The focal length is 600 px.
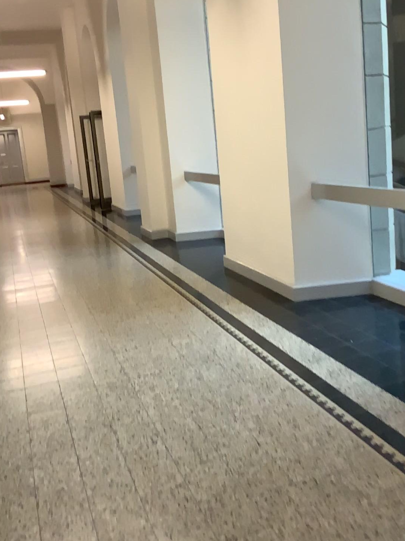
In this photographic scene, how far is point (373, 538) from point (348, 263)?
9.88ft

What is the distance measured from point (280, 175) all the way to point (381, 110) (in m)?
0.94

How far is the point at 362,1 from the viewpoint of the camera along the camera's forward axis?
443 cm

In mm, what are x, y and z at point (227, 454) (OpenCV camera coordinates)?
(112, 823, 2745)

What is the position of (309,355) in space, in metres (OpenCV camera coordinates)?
(0.67, 0.53, 3.80)

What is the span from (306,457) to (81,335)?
235 cm

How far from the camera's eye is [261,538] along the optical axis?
7.15ft

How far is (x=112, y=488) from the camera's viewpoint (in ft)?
8.42

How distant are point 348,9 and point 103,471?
370cm

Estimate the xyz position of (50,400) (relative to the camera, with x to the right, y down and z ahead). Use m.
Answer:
(-0.87, 0.75, 3.48)

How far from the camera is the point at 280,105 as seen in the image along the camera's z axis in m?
4.61

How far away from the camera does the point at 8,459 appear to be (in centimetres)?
288

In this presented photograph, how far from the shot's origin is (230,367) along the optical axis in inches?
147

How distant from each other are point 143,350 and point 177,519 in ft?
6.20

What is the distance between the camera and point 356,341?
3.95 m

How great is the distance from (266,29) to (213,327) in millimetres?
2404

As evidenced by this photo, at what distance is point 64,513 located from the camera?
2429 millimetres

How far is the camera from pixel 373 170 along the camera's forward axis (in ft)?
15.6
